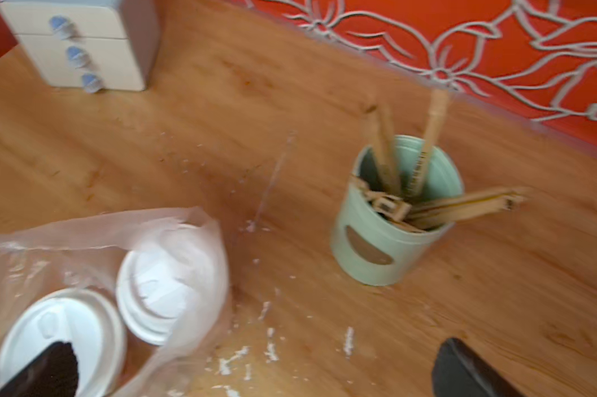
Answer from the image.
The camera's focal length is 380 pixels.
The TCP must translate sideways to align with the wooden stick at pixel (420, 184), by 18 cm to the right.
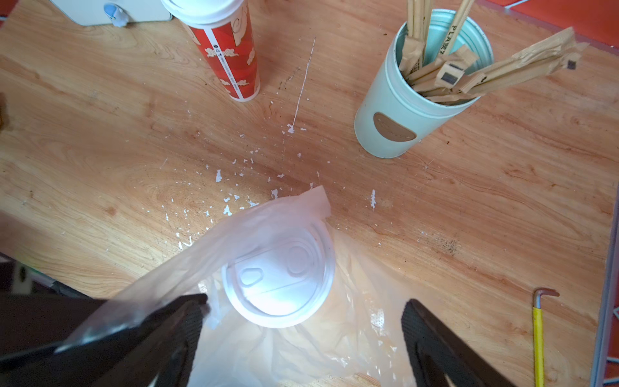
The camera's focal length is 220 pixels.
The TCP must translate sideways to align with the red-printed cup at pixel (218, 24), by 9 cm to the left.
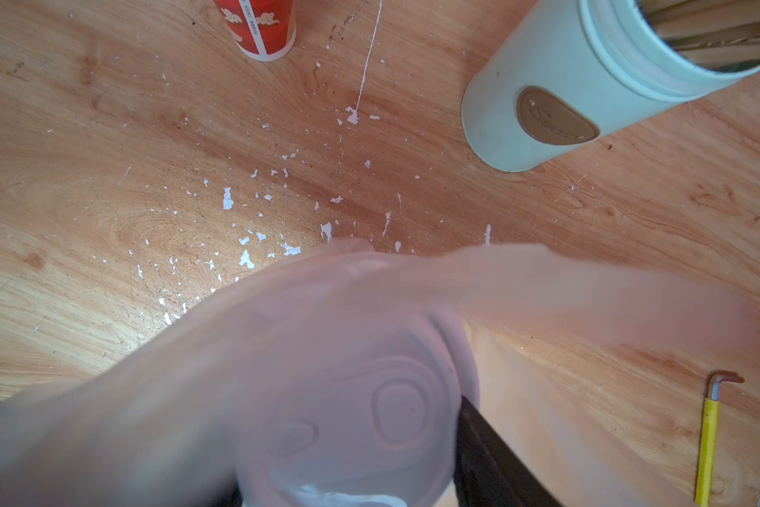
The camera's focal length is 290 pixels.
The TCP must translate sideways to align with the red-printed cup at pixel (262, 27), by 7 cm to the left.
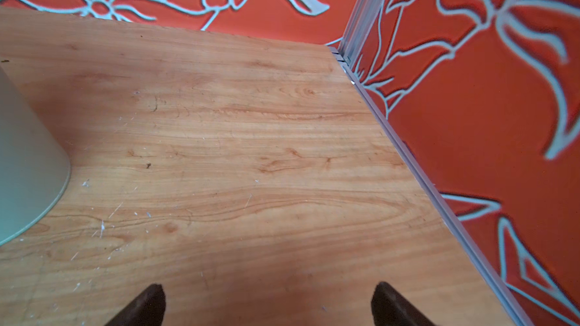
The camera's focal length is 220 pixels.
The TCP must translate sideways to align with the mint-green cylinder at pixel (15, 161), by 16 cm to the left.
